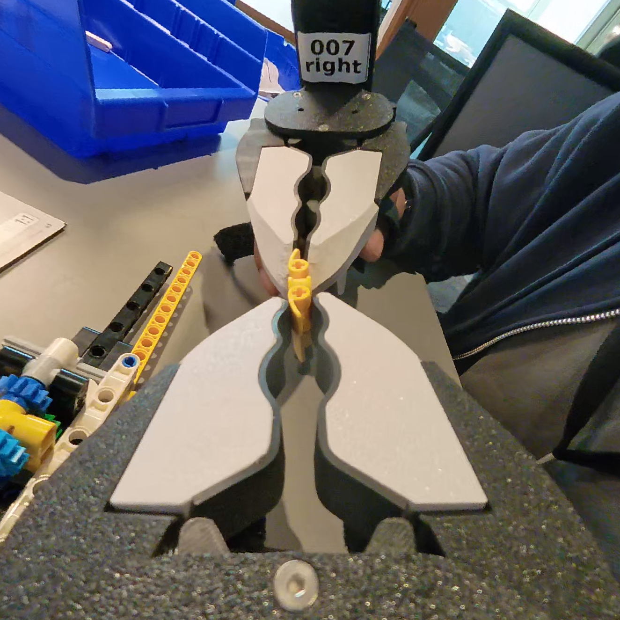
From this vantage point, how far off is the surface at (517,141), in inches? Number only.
15.8
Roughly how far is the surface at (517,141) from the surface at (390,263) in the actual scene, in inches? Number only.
7.0
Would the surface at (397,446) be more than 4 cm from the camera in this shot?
Yes
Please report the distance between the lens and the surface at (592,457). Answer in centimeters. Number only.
21.7
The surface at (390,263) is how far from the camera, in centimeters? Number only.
39.9
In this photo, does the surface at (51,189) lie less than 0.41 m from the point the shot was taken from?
Yes
